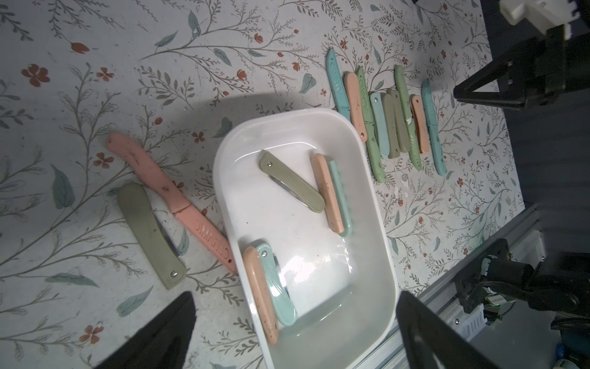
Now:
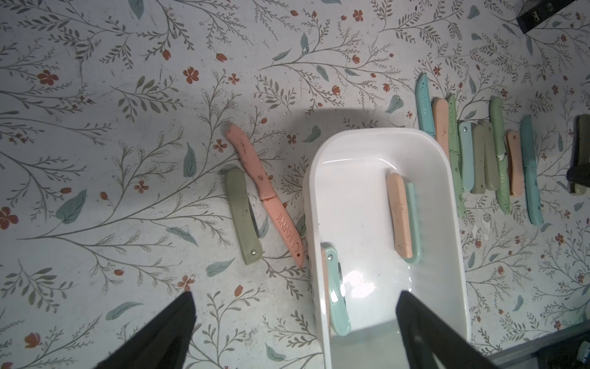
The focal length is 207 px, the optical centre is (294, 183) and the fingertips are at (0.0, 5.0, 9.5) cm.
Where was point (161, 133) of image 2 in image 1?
[5, 159]
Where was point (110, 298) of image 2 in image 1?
out of view
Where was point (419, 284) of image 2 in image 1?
[355, 253]
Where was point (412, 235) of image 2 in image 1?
[340, 210]
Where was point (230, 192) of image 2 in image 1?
[127, 213]
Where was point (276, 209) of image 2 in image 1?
[194, 219]
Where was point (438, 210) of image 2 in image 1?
[357, 183]
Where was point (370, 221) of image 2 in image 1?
[301, 206]
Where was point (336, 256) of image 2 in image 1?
[271, 250]
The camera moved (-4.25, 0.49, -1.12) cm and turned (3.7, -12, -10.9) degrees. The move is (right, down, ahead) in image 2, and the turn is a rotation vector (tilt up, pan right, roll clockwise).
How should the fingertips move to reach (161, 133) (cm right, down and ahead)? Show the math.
Match in image 1: (5, 159)
Lens distortion: small
Without the rotation = (5, 159) rotated by (-3.7, 12, 10.9) degrees = (113, 137)
Parallax in x = 113 − 161 = -48 px
Pixels from centre = 113 − 294 = -181 px
Depth = (focal length × move right − pixels from centre × move ahead) ÷ parallax = (207 × (-4.25) − (-181) × (-1.12)) ÷ (-48) = (-879.75 − 202.72) ÷ (-48) = -1082.47 ÷ (-48) = 22.6 cm
Right of the camera ≈ -14.6 cm
Down from the camera ≈ -5.1 cm
From the fingertips = (right, down, depth) − fingertips = (-14.6, -5.1, 22.6) − (0.0, 5.0, 9.5) = (-14.6, -10.1, 13.1) cm
Would closing now pinch that exact spot? no
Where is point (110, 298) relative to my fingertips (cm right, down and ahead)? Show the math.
Match in image 1: out of view, so can't triangulate
Depth by eye ≈ 20.0 cm
Right of the camera ≈ -17.9 cm
Down from the camera ≈ 10.4 cm
From the fingertips = (right, down, depth) − fingertips = (-17.9, 10.4, 20.0) − (0.0, 5.0, 9.5) = (-17.9, 5.4, 10.5) cm
Would closing now pinch that exact spot? no
